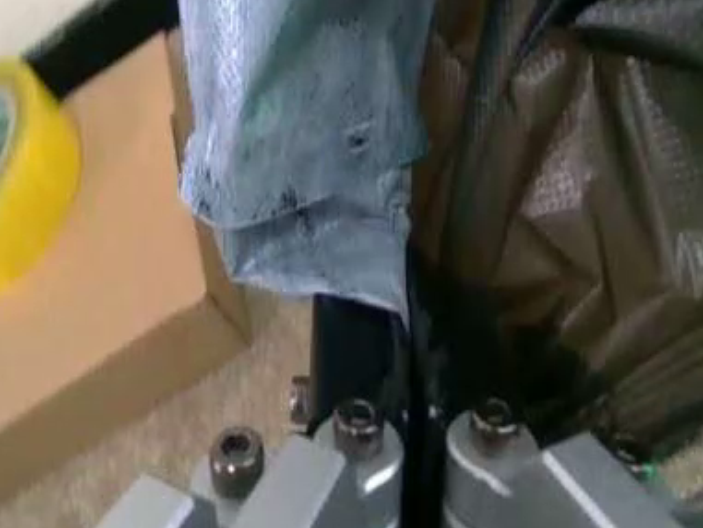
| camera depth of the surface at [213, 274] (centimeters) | 35.0 |
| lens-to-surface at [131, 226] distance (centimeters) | 36.7 |
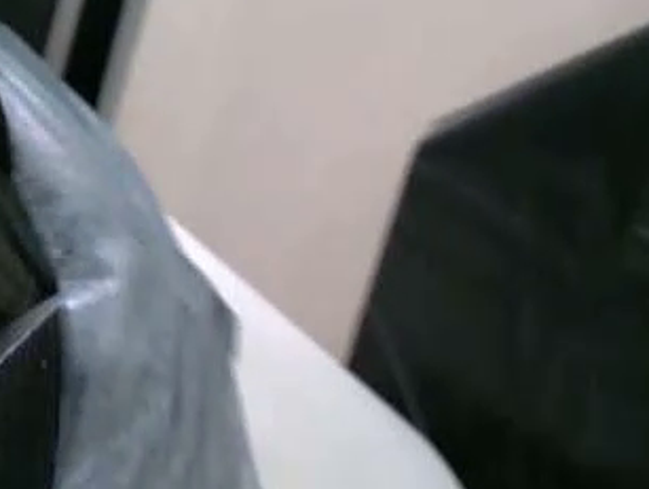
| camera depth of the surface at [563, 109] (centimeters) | 31.2 |
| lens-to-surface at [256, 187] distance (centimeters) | 54.1 |
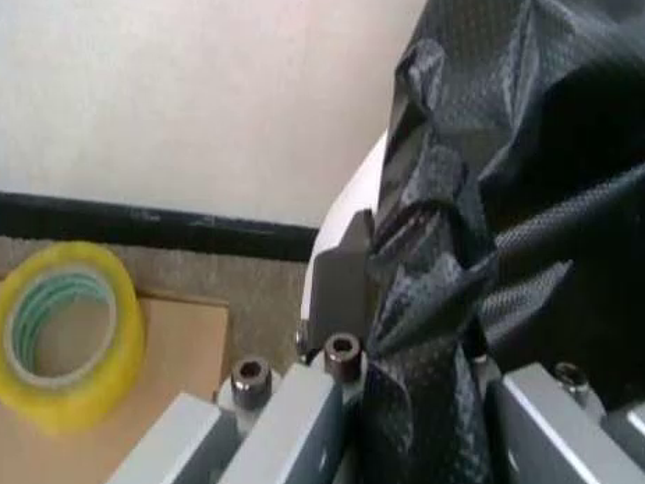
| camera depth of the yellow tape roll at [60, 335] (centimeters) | 41.9 |
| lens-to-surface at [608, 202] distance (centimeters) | 11.8 |
